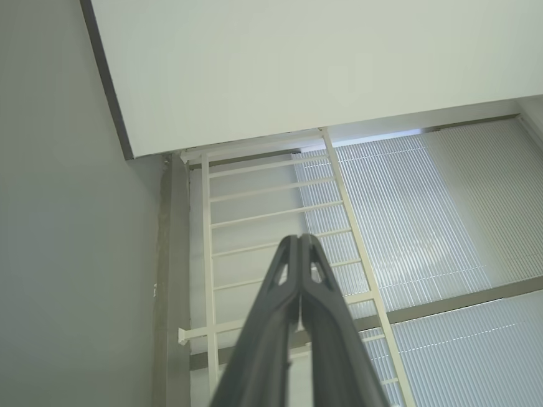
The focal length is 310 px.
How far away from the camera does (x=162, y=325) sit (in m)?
1.180

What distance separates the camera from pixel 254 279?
1259mm

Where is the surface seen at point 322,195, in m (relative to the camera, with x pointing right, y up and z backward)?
(0.231, 0.034, -1.366)

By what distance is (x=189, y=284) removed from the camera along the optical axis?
138.6 centimetres

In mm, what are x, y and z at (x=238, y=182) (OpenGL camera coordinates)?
(-156, 104, -1504)

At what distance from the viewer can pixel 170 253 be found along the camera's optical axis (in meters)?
1.313

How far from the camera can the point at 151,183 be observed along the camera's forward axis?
141.2 cm

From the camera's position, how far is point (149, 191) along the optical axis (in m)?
1.376

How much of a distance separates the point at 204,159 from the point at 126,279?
700mm

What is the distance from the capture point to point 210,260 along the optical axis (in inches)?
51.85

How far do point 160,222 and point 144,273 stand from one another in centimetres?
25.8

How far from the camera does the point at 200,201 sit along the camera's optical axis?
154.4cm

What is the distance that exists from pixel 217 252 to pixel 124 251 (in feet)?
1.183

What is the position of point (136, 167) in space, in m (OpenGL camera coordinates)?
(-0.556, 0.149, -1.315)

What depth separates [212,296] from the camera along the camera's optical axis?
1.259m
